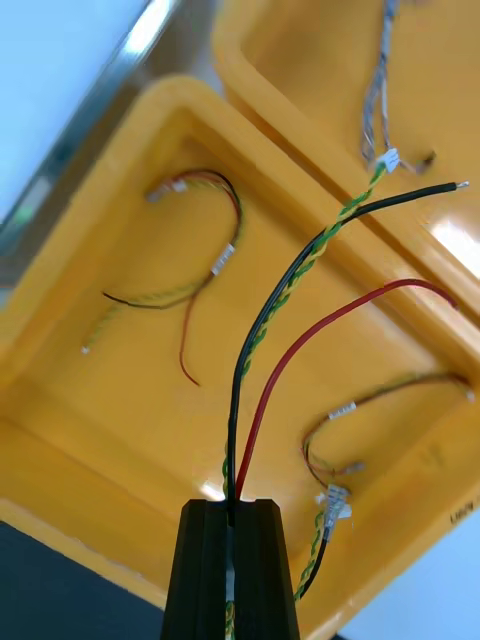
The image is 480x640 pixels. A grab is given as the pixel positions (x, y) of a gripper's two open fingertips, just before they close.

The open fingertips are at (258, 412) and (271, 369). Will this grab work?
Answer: No

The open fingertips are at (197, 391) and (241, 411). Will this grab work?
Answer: No

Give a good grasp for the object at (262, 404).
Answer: [[243, 375], [287, 403]]

